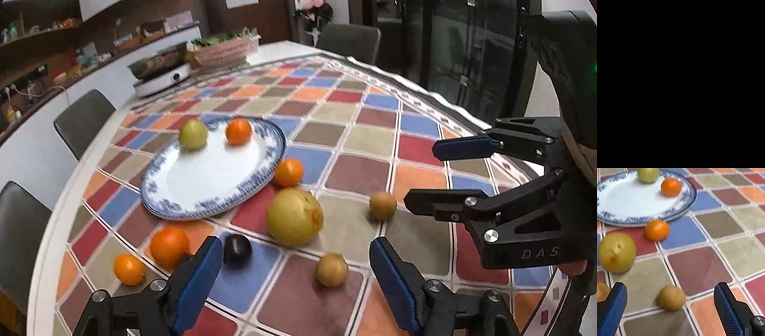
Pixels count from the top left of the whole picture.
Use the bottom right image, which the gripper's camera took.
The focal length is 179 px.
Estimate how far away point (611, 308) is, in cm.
9.3
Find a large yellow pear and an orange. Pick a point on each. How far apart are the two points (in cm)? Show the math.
Large yellow pear: at (616, 252), depth: about 19.2 cm
Orange: at (671, 187), depth: about 33.3 cm
Gap in the image plane: about 12.8 cm
Depth gap = 33.3 - 19.2 = 14.1 cm
Distance = sqrt(gap in the image plane^2 + depth gap^2) = sqrt(12.8^2 + 14.1^2) = 19.0 cm
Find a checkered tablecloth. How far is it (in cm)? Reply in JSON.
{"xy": [740, 258], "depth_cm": 24.4}
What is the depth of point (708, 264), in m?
0.236
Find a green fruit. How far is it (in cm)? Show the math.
Pixel: (648, 172)
Opposite edges: (637, 172), (660, 172)
Span in the image = 660 - 637 = 23 px
Physical span: about 5.0 cm
Depth = focal length * physical span / span in the image = 179 * 5.0 / 23 = 38.9 cm
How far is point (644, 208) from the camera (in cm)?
32.2
